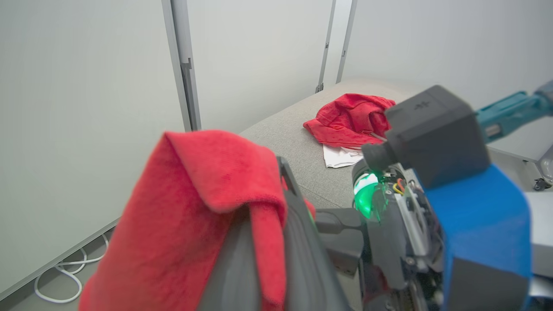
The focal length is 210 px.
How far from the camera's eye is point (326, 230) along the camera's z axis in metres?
0.13

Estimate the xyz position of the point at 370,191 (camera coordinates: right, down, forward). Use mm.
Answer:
(76, 34, 170)

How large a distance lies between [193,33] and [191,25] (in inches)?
0.98

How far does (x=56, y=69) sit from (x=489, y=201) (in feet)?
2.22

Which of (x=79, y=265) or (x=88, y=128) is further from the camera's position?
(x=79, y=265)

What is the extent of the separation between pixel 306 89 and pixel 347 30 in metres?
0.42

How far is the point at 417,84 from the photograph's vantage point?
1.16 metres

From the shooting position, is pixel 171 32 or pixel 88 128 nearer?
pixel 88 128

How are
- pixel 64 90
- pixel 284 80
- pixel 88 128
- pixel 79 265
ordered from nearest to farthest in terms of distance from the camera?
pixel 64 90 < pixel 88 128 < pixel 79 265 < pixel 284 80

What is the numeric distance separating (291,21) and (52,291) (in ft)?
4.36

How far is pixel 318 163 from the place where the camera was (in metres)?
0.47

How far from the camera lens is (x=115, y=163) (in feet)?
1.94

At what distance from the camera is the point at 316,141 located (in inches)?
20.88

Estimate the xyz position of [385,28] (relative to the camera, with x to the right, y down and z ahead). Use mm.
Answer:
(602, -675, 1146)

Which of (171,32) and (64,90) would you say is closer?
(64,90)

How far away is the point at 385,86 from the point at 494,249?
112.2cm

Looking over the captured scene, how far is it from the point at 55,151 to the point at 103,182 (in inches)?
5.87

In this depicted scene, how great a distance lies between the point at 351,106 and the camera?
1.565 feet

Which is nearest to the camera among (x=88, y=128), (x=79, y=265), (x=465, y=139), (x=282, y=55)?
(x=465, y=139)

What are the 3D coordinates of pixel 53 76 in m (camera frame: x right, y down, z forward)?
(-0.478, -0.158, 0.421)

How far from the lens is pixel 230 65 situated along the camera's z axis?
824mm

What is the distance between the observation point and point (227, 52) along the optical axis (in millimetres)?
786

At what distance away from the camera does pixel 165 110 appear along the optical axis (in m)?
0.67
